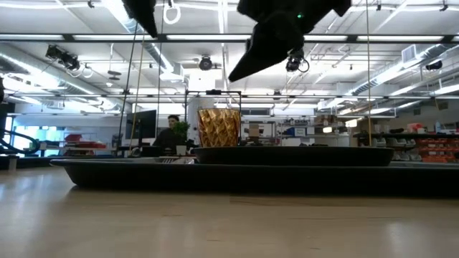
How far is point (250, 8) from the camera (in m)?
0.36
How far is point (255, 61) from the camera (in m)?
0.35
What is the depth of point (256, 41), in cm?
33.9
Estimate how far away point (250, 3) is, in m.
0.34
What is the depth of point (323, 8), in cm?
35.0
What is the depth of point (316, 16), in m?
0.35
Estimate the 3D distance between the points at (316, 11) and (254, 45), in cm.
10.8
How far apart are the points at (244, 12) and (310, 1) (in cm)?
10.1
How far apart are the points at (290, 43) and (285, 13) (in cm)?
3.4
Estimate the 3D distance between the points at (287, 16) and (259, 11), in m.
0.09
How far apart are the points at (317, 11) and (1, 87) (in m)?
0.53
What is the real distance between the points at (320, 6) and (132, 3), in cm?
30.1
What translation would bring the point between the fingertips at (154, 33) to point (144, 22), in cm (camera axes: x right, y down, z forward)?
-1.3, -1.3, -1.5
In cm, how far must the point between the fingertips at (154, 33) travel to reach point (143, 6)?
4.5
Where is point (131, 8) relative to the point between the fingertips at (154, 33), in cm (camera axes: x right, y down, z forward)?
-2.9, -3.0, -2.8
